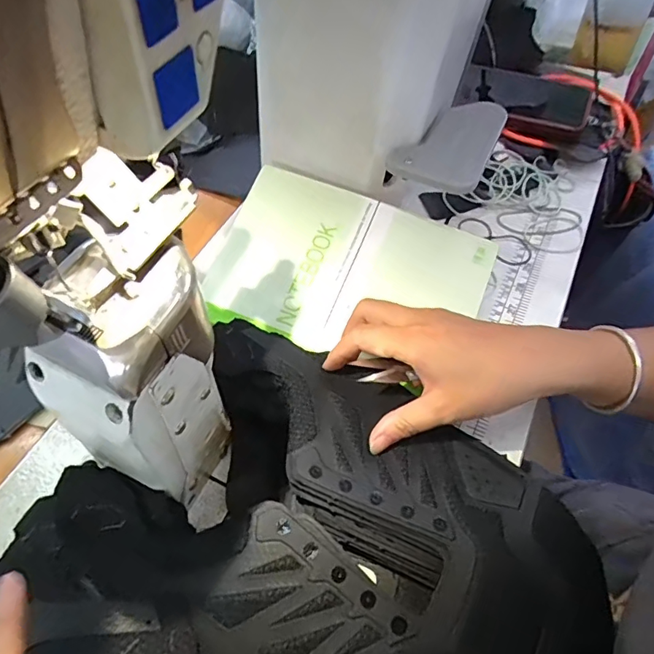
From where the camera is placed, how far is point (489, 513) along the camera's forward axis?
0.939ft

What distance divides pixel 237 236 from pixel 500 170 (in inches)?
10.49

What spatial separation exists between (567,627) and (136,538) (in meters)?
0.240

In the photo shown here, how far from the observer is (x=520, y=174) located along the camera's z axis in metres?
0.476

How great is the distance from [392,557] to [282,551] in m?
0.066

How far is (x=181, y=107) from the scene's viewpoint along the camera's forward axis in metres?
0.120

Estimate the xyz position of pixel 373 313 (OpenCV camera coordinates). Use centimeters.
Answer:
(3.1, -0.9, 32.7)

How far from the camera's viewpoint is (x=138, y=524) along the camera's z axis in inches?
10.44

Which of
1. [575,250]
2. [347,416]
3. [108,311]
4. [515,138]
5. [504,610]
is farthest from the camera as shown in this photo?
[515,138]

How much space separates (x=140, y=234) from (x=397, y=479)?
0.208 m

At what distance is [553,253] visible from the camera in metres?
0.431

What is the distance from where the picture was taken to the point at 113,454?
23.7cm

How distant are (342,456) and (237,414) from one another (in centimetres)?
7.2

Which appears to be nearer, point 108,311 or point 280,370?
point 108,311

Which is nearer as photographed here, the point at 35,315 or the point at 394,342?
the point at 35,315

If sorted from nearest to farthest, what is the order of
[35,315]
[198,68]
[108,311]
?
[198,68]
[35,315]
[108,311]

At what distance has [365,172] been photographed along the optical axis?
0.397m

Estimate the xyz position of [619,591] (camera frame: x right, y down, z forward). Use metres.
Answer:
(0.195, 0.176, 0.326)

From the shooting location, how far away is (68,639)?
23.0 cm

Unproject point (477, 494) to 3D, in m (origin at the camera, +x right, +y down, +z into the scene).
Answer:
(0.090, 0.101, 0.294)

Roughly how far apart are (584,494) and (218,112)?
0.519m

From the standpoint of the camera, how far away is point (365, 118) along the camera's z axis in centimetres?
36.5
